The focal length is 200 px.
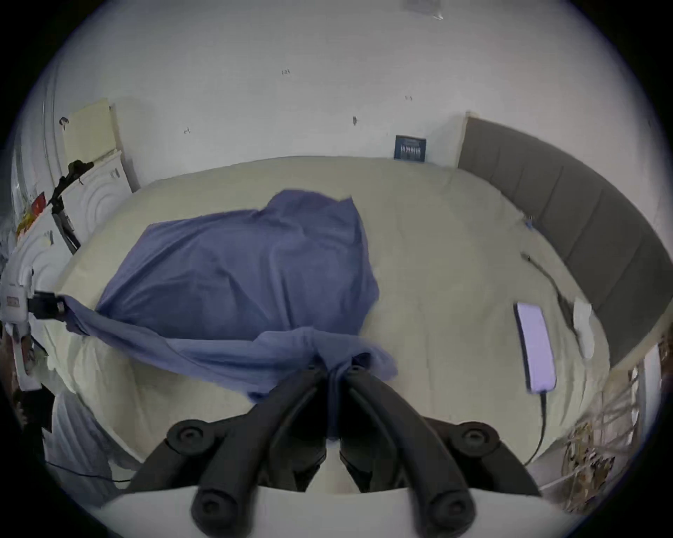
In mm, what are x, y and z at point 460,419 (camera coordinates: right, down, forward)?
(148, 180, 163)

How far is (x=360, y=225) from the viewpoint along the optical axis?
38.5cm

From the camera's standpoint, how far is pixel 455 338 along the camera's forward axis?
0.784ft

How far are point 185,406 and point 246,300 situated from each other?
17.9 centimetres

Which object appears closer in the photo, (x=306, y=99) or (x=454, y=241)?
(x=454, y=241)

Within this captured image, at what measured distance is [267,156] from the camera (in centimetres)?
94.4

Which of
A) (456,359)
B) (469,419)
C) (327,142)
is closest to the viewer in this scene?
(469,419)

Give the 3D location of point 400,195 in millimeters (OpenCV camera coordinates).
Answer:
(181, -211, 523)

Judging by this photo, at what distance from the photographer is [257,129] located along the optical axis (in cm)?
82.9

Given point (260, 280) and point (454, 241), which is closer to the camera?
point (260, 280)

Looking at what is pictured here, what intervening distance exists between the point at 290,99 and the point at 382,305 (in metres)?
1.043

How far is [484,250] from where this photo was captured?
358mm

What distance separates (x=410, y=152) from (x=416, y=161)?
0.206ft

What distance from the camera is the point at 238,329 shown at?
244mm

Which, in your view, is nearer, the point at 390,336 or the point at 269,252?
the point at 390,336

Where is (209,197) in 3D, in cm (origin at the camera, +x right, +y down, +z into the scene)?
(-42.6, -24.3, 55.5)

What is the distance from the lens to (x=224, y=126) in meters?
0.792

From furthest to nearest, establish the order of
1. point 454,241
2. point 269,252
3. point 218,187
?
point 218,187
point 454,241
point 269,252

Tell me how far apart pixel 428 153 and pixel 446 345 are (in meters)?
1.074

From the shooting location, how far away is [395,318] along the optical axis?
266 millimetres

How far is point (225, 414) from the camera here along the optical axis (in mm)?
171

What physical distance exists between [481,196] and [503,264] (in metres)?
0.344

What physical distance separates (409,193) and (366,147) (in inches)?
22.50
